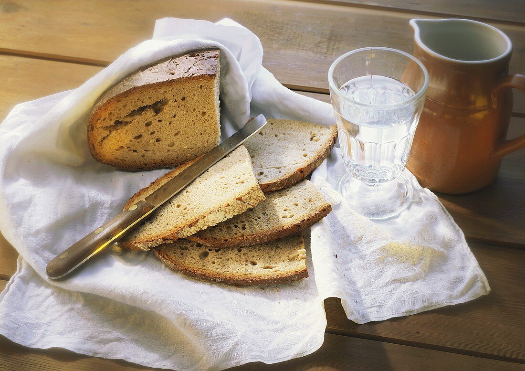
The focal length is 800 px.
- Estimate the distance from the camera to the bread slice at [238, 261].
(A) 31.8cm
(B) 64.1cm
- B
- Estimate the water in glass at [376, 127]'s real width, not how big it looks in the image.
(A) 13.0cm
(B) 26.6cm
(C) 54.3cm
(D) 6.4cm
- D
- Depth to the water in glass at [376, 127], please.
(A) 29.8cm
(B) 62.6cm
- B
